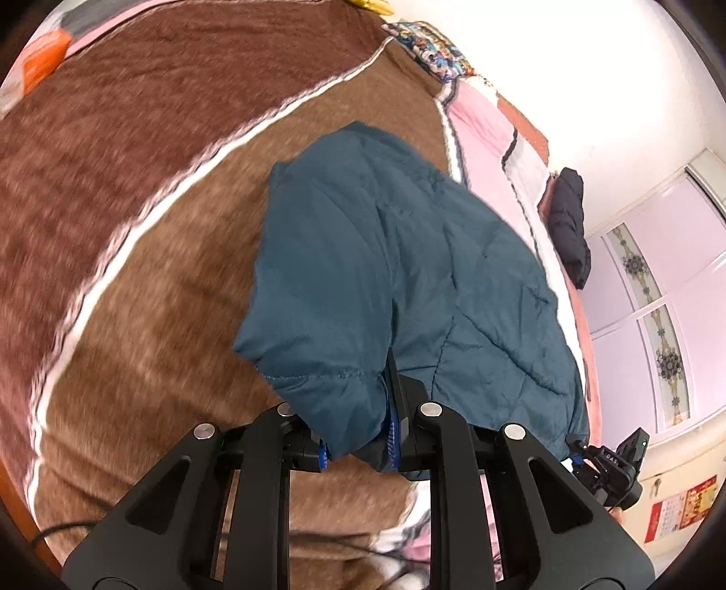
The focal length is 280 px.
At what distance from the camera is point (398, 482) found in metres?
0.192

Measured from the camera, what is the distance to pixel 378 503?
174 mm

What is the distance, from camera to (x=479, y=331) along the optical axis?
0.191m

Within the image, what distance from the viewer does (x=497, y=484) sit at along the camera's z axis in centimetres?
5.5

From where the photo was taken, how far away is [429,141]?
1.662ft

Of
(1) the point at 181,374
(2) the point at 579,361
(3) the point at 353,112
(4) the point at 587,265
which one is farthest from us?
(4) the point at 587,265

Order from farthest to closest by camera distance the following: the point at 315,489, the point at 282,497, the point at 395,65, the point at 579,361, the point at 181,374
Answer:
1. the point at 395,65
2. the point at 579,361
3. the point at 315,489
4. the point at 181,374
5. the point at 282,497

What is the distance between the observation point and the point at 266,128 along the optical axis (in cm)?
23.9

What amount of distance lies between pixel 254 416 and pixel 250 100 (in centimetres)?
31.0

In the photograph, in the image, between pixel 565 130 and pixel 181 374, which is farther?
pixel 565 130

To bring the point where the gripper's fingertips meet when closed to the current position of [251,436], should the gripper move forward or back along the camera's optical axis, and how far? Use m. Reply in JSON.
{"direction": "back", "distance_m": 0.068}

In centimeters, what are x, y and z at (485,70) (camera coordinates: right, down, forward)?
(68.3, -118.9, 101.6)

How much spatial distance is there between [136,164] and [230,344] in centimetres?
15.8

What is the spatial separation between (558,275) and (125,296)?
3.639 feet

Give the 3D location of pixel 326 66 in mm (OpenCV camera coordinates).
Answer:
(-61, -427, 396)

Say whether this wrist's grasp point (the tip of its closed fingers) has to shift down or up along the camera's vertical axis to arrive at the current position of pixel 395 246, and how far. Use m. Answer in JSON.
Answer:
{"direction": "up", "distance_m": 0.063}

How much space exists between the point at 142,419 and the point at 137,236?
0.371ft

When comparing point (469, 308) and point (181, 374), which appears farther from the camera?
point (469, 308)

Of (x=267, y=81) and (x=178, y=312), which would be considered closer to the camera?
(x=178, y=312)

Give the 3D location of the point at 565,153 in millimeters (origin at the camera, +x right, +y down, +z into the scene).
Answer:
(1334, -887, 1244)

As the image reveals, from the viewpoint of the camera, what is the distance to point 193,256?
15.7 cm

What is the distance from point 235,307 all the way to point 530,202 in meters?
1.351

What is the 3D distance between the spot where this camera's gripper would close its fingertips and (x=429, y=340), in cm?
5.1

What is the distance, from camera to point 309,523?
0.138 m

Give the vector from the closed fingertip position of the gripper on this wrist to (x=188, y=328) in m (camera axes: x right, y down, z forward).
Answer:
(-0.101, -0.013, 0.011)

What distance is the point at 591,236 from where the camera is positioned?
1657 mm

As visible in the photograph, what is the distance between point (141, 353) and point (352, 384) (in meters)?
0.128
